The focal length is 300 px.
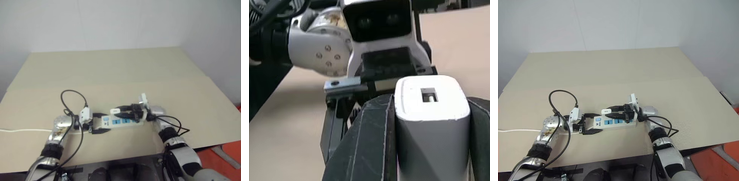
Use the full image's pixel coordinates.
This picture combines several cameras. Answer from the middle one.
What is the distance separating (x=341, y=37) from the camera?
11.70 inches

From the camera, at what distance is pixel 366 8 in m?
0.18

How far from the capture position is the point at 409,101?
91 millimetres

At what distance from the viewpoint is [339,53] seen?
303 millimetres

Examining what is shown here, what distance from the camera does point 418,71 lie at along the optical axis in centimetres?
20.9

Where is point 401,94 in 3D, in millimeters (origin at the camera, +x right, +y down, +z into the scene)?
(10, 1, 95)

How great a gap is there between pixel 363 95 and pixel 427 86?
0.11 metres

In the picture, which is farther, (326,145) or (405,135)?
(326,145)

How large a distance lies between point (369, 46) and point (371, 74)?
0.02 m

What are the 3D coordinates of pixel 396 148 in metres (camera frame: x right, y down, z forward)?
(0.008, 0.017, 0.087)

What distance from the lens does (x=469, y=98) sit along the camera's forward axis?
93 mm

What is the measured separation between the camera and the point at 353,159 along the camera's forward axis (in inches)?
2.56

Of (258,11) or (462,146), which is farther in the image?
(258,11)

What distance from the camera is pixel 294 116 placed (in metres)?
0.32

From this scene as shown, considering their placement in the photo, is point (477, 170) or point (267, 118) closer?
point (477, 170)

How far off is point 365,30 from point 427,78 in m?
0.10
